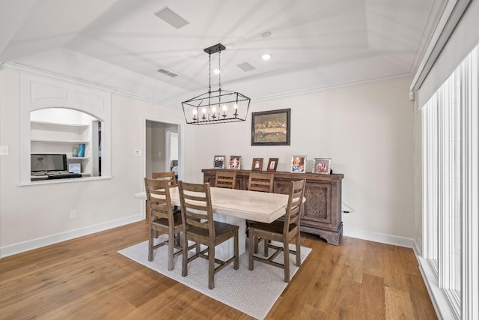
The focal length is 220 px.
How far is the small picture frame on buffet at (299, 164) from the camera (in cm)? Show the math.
Opposite edges: (298, 155), (298, 172)
Real span ≈ 28.9 cm
Apparent span = 172 - 155 = 17 px
Depth = focal length * real span / apparent span = 220 * 28.9 / 17 = 374.0 cm
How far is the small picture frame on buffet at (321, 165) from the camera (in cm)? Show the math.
Opposite edges: (313, 165), (330, 165)
Real span ≈ 28.1 cm
Apparent span = 330 - 313 = 17 px
Depth = focal length * real span / apparent span = 220 * 28.1 / 17 = 363.6 cm
